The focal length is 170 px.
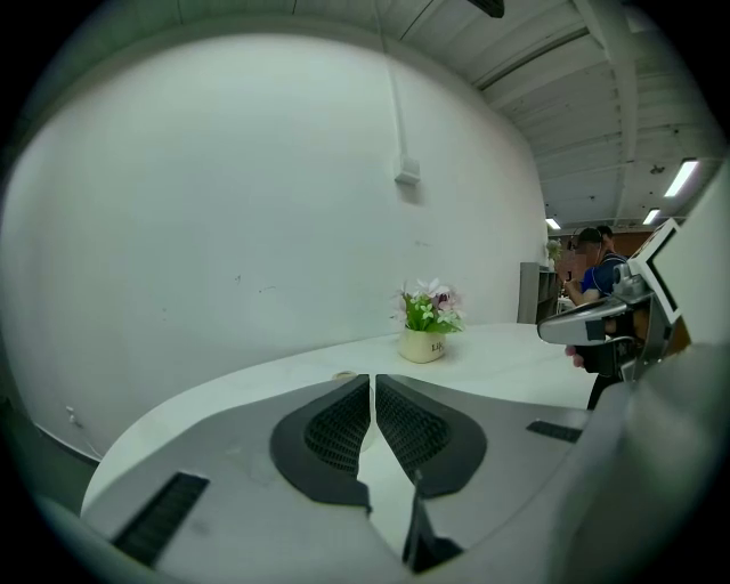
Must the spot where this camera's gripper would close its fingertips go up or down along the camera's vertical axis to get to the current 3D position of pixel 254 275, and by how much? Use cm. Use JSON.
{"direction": "up", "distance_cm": 9.5}

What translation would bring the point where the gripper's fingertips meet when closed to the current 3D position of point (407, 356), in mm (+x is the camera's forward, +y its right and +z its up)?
(279, 88, -101)

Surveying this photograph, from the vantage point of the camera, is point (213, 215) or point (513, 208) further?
point (513, 208)

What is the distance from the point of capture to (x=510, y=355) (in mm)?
354

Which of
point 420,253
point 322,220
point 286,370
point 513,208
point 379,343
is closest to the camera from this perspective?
point 286,370

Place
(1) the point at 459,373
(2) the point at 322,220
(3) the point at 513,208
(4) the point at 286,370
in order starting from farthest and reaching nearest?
(3) the point at 513,208
(2) the point at 322,220
(4) the point at 286,370
(1) the point at 459,373

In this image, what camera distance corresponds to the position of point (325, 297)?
47.5 centimetres

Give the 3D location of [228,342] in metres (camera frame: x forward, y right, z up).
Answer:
(0.379, -0.371, -0.138)

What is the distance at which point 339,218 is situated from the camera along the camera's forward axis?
470 millimetres

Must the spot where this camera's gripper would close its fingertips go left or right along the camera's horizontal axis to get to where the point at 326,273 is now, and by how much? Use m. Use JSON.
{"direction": "left", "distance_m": 0.121}

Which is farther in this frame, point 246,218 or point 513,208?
point 513,208

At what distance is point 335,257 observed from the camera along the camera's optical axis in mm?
477

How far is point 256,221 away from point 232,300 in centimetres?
21.4

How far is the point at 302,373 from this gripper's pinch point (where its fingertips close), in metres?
0.30

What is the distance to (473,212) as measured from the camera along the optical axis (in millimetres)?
699

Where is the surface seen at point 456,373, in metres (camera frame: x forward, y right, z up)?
(0.322, 0.190, -0.175)

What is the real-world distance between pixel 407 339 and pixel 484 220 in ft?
2.51

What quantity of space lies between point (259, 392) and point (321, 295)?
0.28 m

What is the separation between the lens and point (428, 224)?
0.59m

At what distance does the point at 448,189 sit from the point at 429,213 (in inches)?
7.13

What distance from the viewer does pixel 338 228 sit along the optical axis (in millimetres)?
472

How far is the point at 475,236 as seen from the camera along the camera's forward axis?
27.88 inches

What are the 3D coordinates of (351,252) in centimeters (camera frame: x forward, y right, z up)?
(49.4, -4.5, 11.4)

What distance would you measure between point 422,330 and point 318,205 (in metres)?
0.42

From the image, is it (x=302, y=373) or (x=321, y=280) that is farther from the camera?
(x=321, y=280)

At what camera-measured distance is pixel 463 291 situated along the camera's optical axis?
69.8 centimetres

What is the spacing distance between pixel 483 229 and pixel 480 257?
14.3 cm
